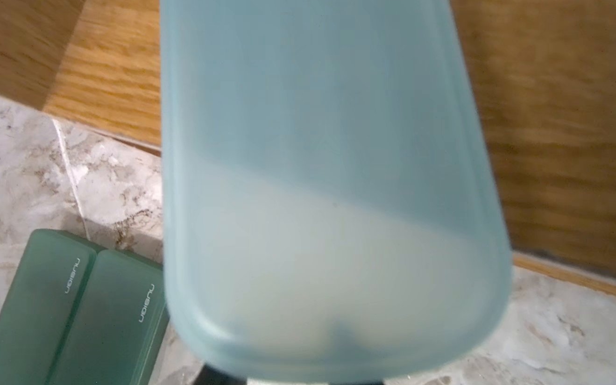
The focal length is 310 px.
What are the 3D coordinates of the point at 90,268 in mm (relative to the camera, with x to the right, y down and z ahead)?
(-182, 59, 258)

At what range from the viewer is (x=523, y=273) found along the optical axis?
9.25 inches

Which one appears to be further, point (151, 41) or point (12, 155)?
point (12, 155)

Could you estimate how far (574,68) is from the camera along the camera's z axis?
3.22 inches

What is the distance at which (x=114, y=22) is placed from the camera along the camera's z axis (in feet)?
0.345

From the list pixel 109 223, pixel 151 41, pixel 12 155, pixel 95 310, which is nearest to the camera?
pixel 151 41

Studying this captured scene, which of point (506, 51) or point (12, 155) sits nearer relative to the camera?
point (506, 51)

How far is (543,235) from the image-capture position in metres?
0.079

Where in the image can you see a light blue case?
(331,124)

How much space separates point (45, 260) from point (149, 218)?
89 millimetres

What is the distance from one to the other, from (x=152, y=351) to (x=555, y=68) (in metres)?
0.288

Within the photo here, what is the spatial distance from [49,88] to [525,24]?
0.503 feet

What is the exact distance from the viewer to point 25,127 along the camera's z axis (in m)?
0.319

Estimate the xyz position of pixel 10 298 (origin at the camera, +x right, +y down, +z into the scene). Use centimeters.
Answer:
(-25.8, 8.4, 26.4)

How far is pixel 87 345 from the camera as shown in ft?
0.819

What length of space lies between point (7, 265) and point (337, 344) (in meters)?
0.385

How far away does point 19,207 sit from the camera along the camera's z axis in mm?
307

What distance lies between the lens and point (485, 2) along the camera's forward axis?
3.42 inches
